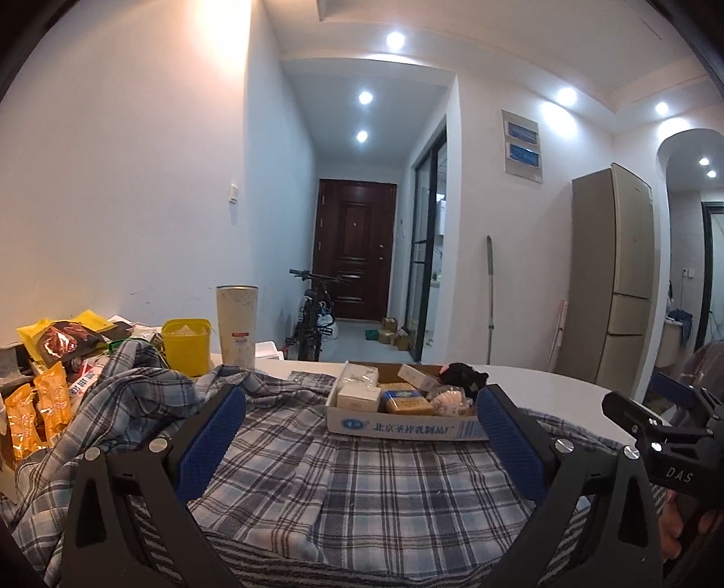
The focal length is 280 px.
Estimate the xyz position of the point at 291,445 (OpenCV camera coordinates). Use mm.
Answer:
(-88, 174, 306)

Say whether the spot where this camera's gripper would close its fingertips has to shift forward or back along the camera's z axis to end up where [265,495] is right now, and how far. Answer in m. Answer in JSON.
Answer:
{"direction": "forward", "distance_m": 0.083}

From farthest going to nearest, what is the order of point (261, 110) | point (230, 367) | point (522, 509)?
point (261, 110) > point (230, 367) > point (522, 509)

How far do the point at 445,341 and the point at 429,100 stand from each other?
6.706ft

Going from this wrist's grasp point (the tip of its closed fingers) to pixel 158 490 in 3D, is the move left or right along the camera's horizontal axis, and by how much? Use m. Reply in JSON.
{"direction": "left", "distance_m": 0.051}

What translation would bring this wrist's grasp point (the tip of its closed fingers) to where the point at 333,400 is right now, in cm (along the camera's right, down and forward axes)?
(-3.9, 9.7, 23.9)

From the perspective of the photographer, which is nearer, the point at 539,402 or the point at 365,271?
the point at 539,402

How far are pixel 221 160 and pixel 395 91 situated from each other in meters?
1.70

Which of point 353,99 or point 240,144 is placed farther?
point 353,99

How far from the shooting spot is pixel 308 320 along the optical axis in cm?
257.9

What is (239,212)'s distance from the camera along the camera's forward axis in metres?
1.38

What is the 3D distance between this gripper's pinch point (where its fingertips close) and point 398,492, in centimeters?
19.8

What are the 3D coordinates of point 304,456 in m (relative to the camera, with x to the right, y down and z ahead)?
(-0.066, 0.174, 0.282)

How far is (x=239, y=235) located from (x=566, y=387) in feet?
5.29

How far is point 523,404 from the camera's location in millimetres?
444

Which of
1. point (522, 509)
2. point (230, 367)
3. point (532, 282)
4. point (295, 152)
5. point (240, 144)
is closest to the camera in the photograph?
point (522, 509)

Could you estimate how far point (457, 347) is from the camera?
1.66 m

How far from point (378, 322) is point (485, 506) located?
13.594ft

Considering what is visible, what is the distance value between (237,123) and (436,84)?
151.3cm

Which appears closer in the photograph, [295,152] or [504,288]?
[504,288]

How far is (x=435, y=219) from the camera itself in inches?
100.09

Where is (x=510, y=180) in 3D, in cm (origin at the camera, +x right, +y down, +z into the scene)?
(97.7, -82.3, 150.6)

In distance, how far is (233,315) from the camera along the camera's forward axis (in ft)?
1.52

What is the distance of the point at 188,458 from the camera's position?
61mm

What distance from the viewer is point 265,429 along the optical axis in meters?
0.33

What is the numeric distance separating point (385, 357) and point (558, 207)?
85.42 inches

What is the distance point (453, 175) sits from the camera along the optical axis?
1.64 m
